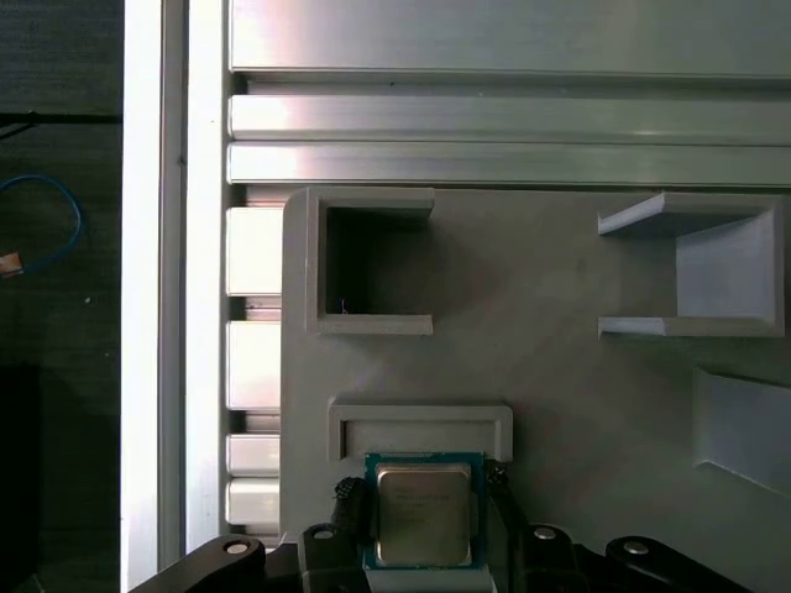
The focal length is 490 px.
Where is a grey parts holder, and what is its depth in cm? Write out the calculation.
Position in the image: (726, 235)
Edges: (691, 193), (691, 335)
Size in the image = 335 - 193 = 142 px
Physical size ~ 3.8 cm
Depth = focal length * physical size / size in the image = 490 * 3.8 / 142 = 13.1 cm
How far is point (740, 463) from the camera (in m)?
0.148
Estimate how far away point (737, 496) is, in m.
0.167
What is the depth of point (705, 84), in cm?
17.7
